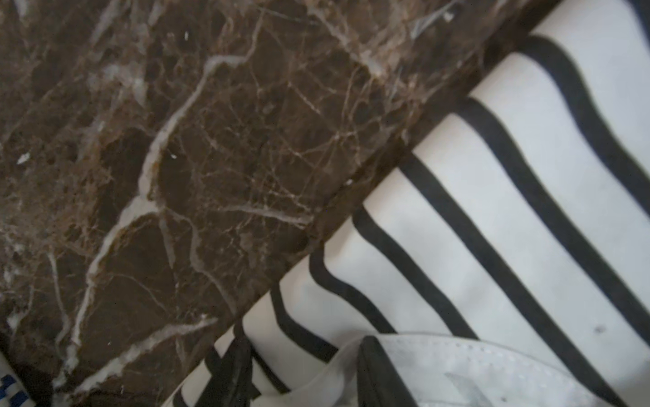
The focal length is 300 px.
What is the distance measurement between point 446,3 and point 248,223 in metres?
0.083

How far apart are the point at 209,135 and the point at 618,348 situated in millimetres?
124

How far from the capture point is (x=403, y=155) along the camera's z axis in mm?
90

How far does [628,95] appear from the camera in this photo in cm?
6.7

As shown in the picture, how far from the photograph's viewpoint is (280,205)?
0.323ft

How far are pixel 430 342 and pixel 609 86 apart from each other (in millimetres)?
70

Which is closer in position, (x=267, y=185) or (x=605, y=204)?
(x=605, y=204)

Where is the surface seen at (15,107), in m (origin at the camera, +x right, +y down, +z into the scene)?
(-0.122, -0.035, 0.109)

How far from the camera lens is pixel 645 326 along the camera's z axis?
80 mm

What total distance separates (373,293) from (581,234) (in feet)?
0.167

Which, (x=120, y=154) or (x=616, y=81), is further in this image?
(x=120, y=154)

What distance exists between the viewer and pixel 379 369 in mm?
83

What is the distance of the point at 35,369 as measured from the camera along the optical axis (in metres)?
0.132

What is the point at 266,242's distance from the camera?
102 mm

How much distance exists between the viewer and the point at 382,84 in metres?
0.087

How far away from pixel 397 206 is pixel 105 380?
137mm

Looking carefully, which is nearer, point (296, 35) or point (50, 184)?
point (296, 35)

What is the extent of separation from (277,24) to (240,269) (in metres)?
0.075

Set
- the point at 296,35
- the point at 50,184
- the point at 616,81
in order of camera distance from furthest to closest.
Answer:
the point at 50,184
the point at 296,35
the point at 616,81

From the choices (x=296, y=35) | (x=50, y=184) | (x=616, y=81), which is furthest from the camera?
(x=50, y=184)

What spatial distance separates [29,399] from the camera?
13.1 cm

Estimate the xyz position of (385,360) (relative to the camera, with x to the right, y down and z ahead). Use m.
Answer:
(0.016, 0.039, 0.086)

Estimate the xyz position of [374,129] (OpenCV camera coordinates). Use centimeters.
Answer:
(1.4, -2.1, 8.9)
